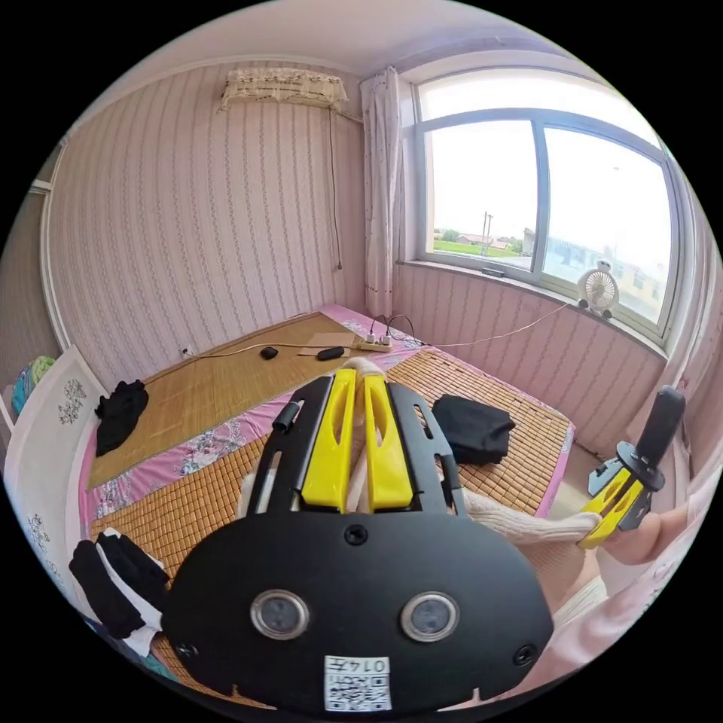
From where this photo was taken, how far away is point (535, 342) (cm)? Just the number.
114.4
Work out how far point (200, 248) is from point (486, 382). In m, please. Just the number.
1.928
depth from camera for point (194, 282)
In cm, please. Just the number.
112.3
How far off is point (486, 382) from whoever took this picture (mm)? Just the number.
932
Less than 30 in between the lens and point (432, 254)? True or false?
False
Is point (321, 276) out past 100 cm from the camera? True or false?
True
